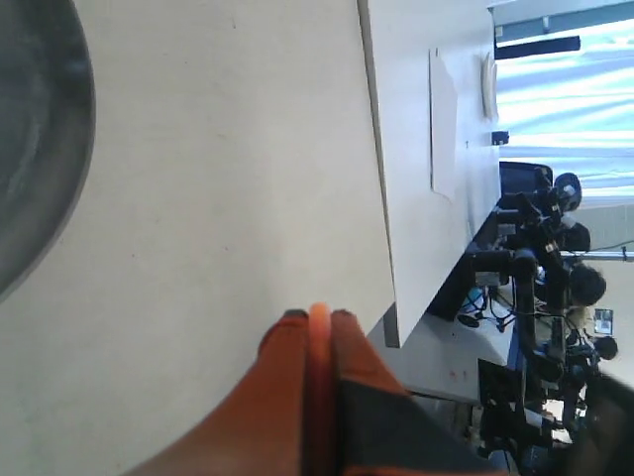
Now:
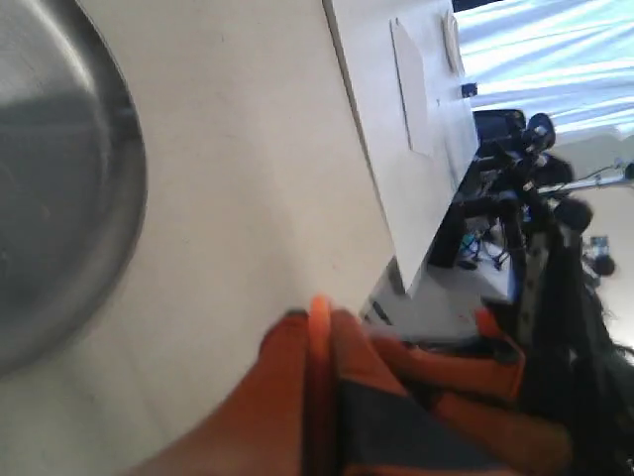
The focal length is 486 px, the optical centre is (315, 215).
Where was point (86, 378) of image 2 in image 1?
out of view
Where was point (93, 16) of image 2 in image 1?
out of view
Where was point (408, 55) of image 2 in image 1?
[442, 88]
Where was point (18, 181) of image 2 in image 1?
out of view
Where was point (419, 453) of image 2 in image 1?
on the gripper
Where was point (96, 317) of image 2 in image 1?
out of view
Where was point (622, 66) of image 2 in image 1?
out of view
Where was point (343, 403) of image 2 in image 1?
on the gripper
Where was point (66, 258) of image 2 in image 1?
out of view
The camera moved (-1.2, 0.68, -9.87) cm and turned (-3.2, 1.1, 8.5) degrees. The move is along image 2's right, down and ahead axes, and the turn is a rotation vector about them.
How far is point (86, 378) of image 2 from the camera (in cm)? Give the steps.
Match in image 1: out of view, so can't triangulate
Estimated depth ≈ 27.9 cm
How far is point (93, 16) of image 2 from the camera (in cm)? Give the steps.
Match in image 1: out of view, so can't triangulate
Estimated depth ≈ 34.3 cm
